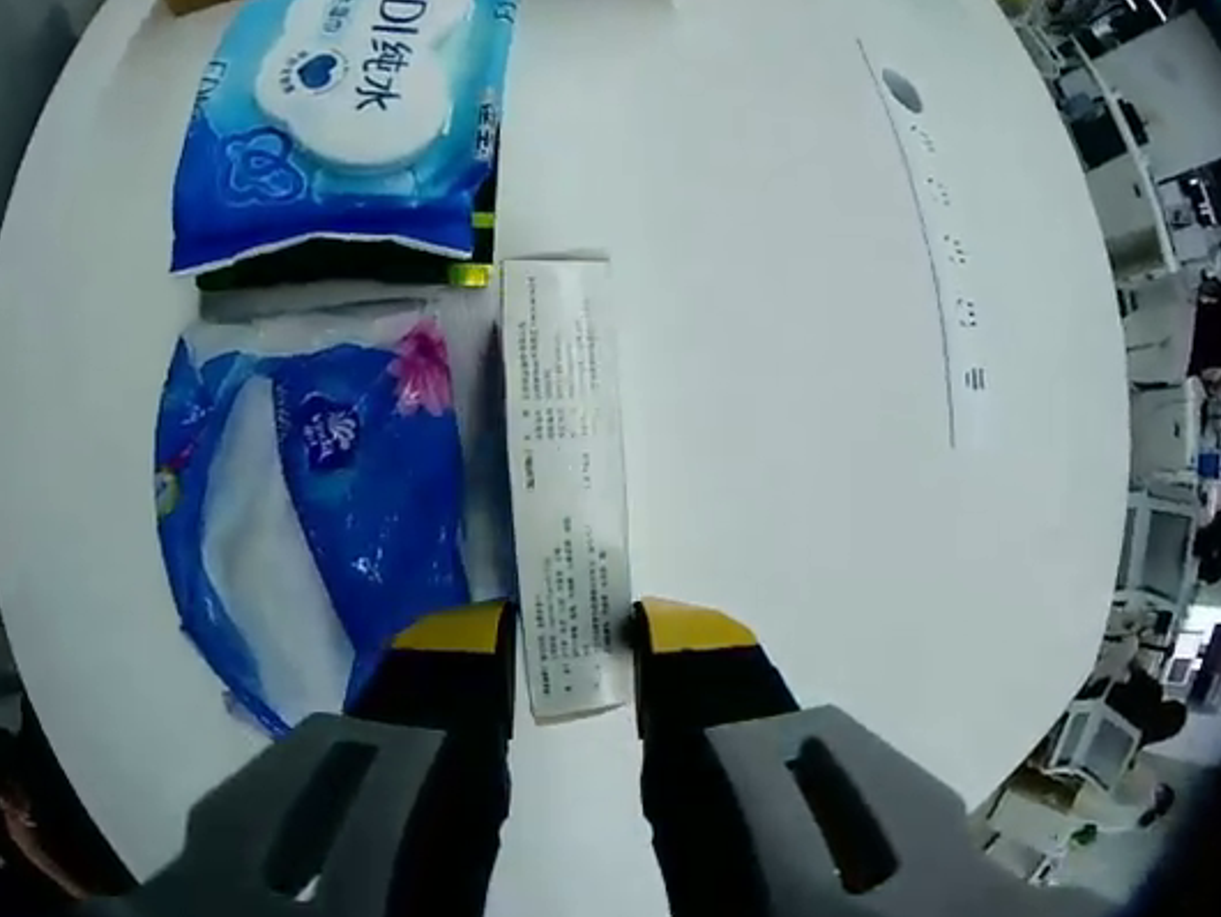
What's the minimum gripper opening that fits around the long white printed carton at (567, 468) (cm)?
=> Best guess: 2.6 centimetres.
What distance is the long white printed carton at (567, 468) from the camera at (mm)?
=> Somewhere near 111 millimetres.
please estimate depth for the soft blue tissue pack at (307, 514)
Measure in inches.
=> That's 3.9 inches.
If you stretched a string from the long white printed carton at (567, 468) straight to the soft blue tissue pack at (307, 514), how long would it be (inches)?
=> Close to 2.5 inches.
